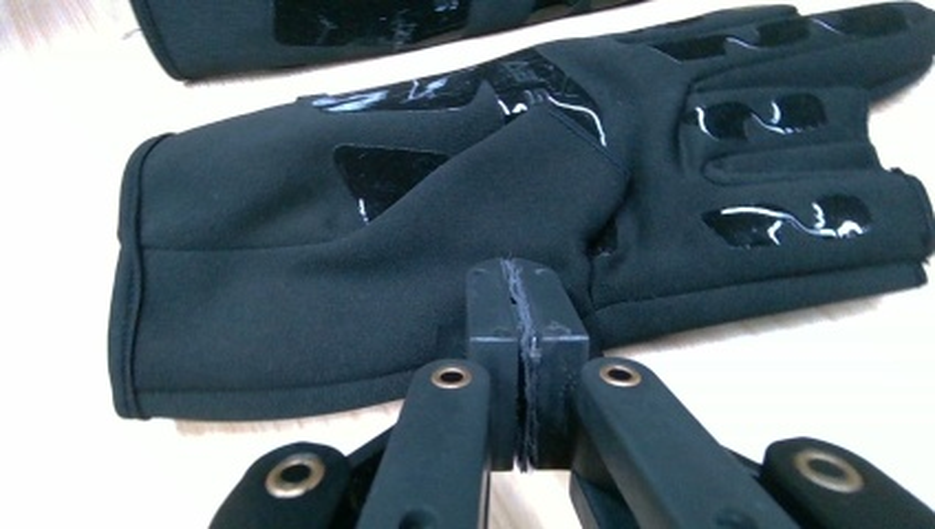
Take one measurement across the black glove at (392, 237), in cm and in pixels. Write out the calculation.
Real span ≈ 21.2 cm
Edges: (115, 298), (865, 135)
Apparent span = √((865 - 115)² + (298 - 135)²) = 768 px
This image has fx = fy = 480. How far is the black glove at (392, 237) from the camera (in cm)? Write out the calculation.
Distance = focal length × real span / apparent span = 480 × 21.2 / 768 = 13.2 cm
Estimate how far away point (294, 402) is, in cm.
10.3
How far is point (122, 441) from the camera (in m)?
0.107
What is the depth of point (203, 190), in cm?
12.9
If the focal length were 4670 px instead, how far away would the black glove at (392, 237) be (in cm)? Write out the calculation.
Distance = focal length × real span / apparent span = 4670 × 21.2 / 768 = 128.9 cm
